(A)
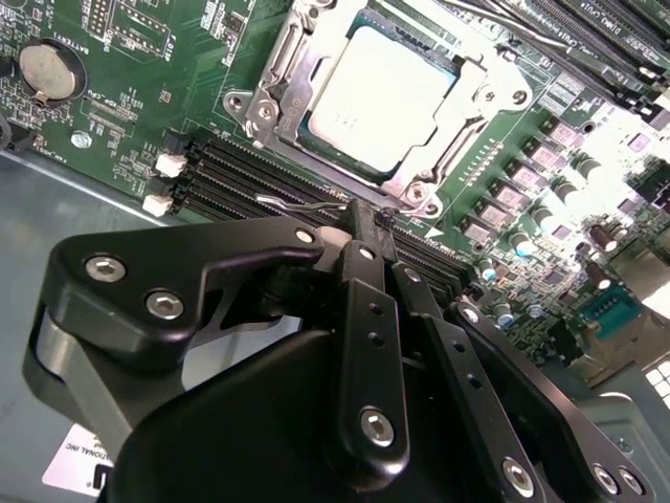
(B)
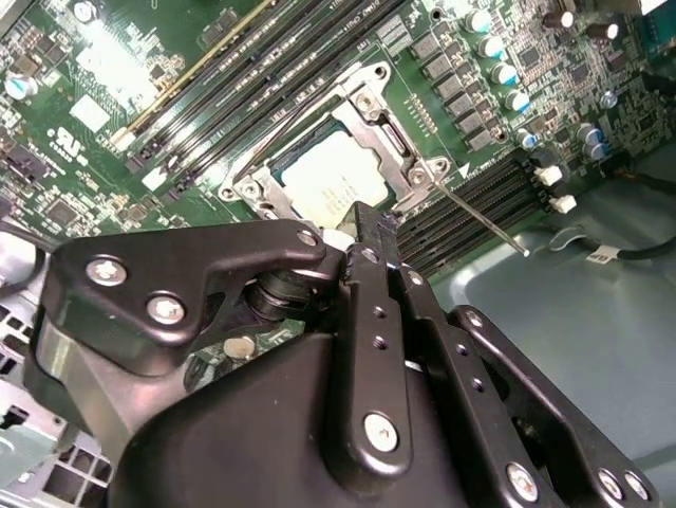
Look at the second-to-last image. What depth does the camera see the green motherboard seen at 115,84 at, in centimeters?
16.1 centimetres

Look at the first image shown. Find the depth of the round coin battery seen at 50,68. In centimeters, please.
15.2 centimetres

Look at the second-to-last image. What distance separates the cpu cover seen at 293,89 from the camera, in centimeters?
15.2 centimetres

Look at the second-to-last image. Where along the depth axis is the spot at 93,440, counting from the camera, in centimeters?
11.2 centimetres

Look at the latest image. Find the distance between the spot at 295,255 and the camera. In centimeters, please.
10.8 centimetres

